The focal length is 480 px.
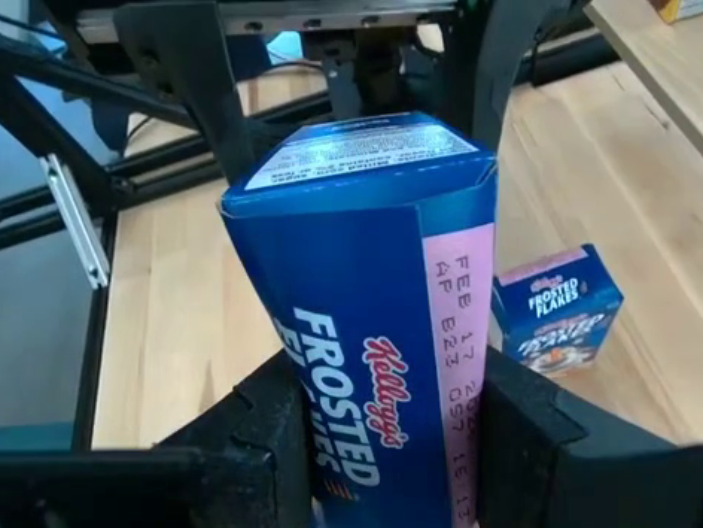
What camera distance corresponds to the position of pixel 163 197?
59.8cm

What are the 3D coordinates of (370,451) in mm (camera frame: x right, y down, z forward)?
(3, 31, 81)

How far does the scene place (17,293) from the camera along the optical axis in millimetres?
1790

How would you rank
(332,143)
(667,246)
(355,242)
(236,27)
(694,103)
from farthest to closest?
(667,246) → (694,103) → (236,27) → (332,143) → (355,242)

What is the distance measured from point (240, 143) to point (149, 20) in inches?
1.59

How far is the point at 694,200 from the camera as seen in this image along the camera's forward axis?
1.412ft

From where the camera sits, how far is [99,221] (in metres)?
0.600

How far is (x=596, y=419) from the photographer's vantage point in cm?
6.5

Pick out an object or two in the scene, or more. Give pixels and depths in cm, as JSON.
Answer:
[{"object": "pink date panel", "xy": [460, 339], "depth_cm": 7.5}]

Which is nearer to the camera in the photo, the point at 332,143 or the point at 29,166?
the point at 332,143

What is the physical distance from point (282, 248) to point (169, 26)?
98 mm

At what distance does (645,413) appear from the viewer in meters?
0.355

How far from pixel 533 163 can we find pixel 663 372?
8.98 inches

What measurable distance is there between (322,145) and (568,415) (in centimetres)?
6.2

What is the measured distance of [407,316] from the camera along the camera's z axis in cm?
7.2

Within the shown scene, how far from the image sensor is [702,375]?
359 mm

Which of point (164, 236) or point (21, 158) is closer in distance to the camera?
point (164, 236)

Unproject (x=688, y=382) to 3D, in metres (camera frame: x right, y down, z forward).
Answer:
(0.249, 0.088, 0.359)
